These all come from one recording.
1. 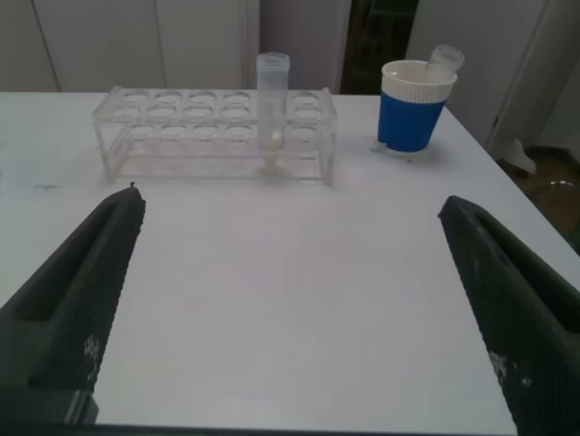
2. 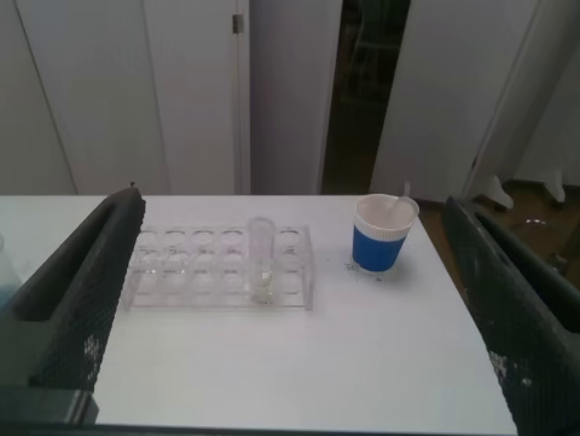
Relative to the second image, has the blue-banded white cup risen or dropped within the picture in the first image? Risen.
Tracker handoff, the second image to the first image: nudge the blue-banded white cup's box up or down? Up.
